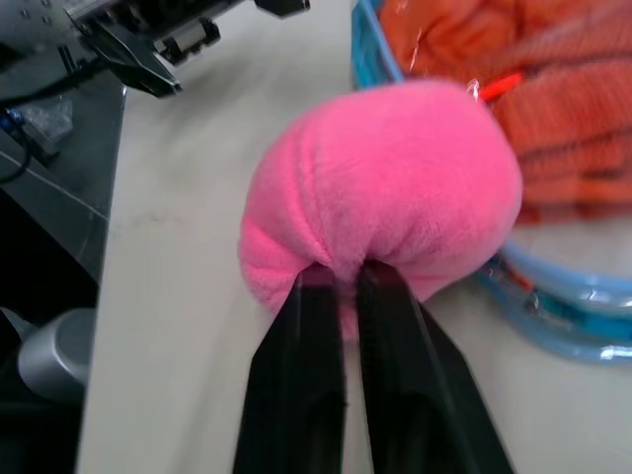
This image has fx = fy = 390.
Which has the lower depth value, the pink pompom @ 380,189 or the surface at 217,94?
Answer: pink pompom @ 380,189
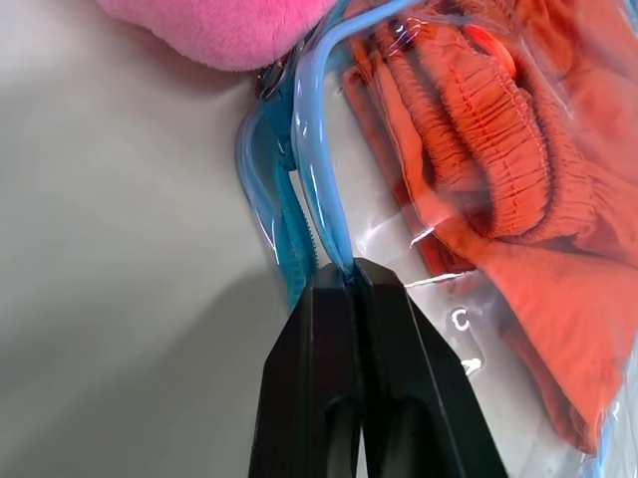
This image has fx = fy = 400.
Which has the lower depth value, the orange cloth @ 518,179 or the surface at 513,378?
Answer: orange cloth @ 518,179
